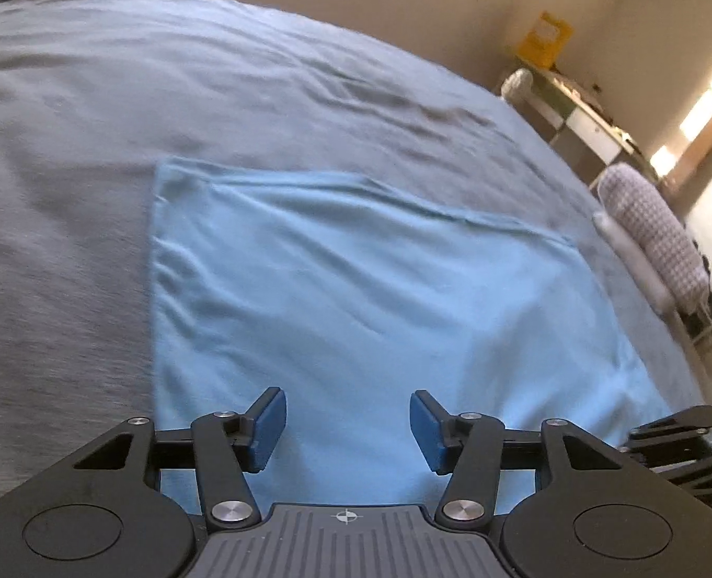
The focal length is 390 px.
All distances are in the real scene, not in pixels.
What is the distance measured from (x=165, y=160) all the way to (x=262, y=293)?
0.387 feet

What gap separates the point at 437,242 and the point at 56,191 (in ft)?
0.906

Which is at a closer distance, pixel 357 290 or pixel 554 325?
pixel 357 290

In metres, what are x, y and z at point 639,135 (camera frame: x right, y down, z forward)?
(1.392, -0.771, 1.448)

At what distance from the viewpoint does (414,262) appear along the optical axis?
27.4 centimetres

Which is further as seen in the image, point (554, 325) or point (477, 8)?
point (477, 8)

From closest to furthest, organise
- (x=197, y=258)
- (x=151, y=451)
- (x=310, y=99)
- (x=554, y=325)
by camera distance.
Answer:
(x=151, y=451) → (x=197, y=258) → (x=554, y=325) → (x=310, y=99)

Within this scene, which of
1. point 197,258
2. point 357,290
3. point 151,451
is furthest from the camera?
point 357,290

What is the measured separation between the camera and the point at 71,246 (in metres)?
0.169

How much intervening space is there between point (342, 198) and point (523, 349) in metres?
0.173

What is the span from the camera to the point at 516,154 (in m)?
0.654

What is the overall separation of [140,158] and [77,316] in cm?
13.1

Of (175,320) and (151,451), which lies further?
(175,320)

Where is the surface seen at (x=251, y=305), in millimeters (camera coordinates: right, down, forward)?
(-52, 8, 191)

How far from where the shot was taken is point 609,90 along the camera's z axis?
152.8 centimetres

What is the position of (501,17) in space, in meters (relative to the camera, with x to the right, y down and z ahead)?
(0.685, -1.281, 1.425)

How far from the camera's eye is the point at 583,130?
130.4 cm

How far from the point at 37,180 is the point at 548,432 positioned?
28.7cm

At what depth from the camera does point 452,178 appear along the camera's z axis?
1.401ft

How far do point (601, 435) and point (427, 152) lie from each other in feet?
1.165

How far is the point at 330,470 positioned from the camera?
15.8 cm

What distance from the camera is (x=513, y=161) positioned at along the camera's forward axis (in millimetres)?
611

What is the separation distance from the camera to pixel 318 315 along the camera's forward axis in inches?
8.15
